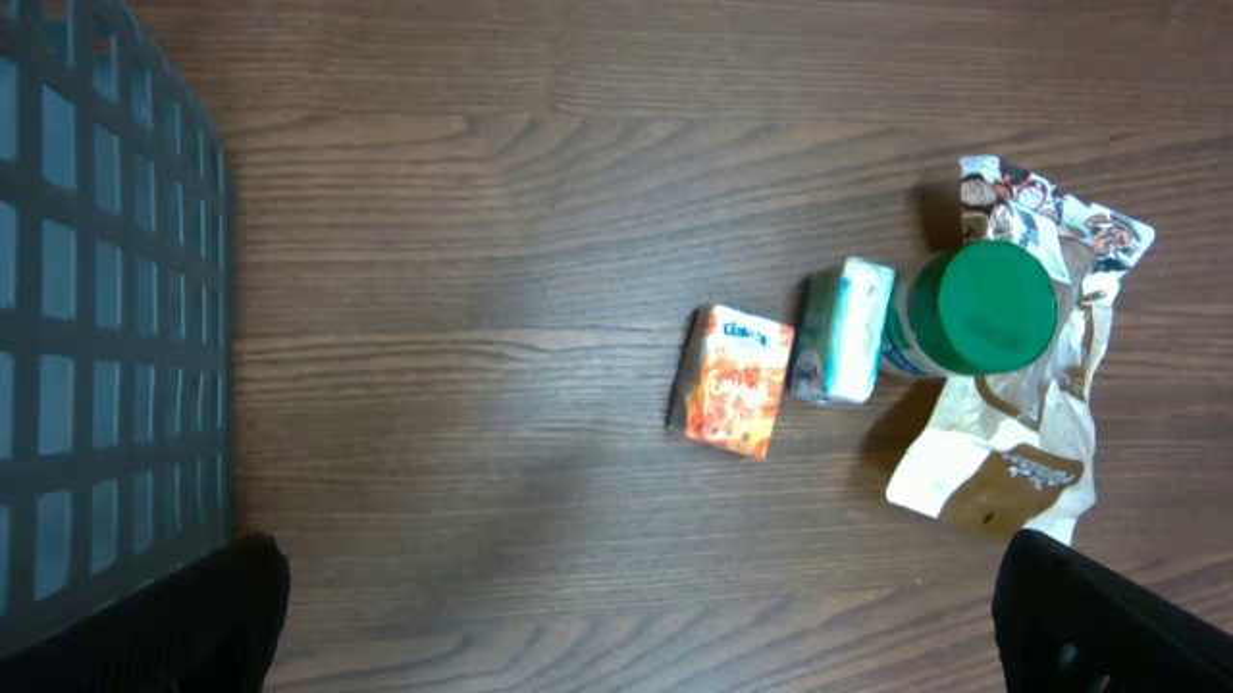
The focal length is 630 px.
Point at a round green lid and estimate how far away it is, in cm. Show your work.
Position in the image: (983, 308)
Opposite edges: (913, 329), (1052, 290)
Span in the image = sqrt((1052 - 913)^2 + (329 - 290)^2) = 144 px
Actual span ≈ 7.0 cm
Distance = focal length * actual span / span in the image = 630 * 7.0 / 144 = 30.6 cm
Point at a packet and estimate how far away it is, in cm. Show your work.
Position in the image: (738, 349)
Opposite edges: (713, 444), (750, 316)
Span in the image = sqrt((750 - 713)^2 + (444 - 316)^2) = 133 px
Actual span ≈ 7.2 cm
Distance = focal length * actual span / span in the image = 630 * 7.2 / 133 = 34.1 cm
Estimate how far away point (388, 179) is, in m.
0.344
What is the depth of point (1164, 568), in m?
0.399
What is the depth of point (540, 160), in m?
0.357
